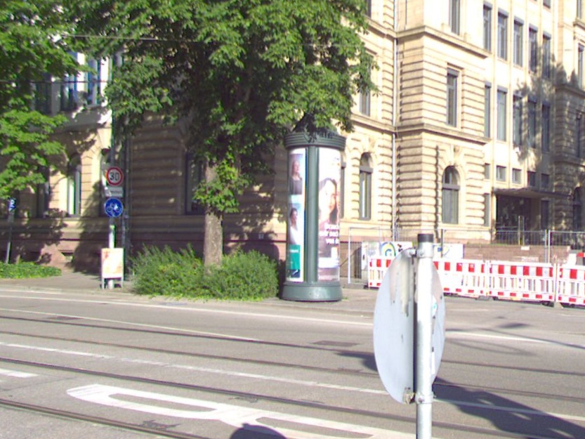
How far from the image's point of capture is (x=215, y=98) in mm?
19431

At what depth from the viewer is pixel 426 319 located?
49.4 feet

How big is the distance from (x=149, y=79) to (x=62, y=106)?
18.3 meters

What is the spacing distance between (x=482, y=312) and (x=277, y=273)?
602 cm

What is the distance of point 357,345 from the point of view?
1042cm

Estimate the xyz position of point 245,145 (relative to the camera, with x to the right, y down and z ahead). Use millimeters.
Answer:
(-1252, -1992, 19522)

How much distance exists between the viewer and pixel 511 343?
36.3ft

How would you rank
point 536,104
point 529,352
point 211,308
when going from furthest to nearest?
point 536,104
point 211,308
point 529,352

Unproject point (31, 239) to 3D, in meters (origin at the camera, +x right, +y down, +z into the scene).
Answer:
(-12.15, 0.91, 34.22)

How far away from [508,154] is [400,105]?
915cm

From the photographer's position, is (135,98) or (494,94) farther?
(494,94)

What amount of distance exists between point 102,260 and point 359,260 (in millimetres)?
11980

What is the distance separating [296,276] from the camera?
1848 cm

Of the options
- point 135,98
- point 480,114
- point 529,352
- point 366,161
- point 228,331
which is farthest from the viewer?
point 480,114

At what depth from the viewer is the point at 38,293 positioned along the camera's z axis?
23.1 meters

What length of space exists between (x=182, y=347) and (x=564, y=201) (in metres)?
37.4

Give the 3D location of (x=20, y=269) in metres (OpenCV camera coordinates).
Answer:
(-10.50, 1.90, 28.46)

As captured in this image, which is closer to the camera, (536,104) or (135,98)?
(135,98)

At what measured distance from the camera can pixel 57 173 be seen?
33.7 metres

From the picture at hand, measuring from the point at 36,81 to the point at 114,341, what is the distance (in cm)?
2227

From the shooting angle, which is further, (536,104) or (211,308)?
(536,104)

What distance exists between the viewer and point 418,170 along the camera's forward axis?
1273 inches

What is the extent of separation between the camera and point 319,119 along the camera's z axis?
17.8 meters
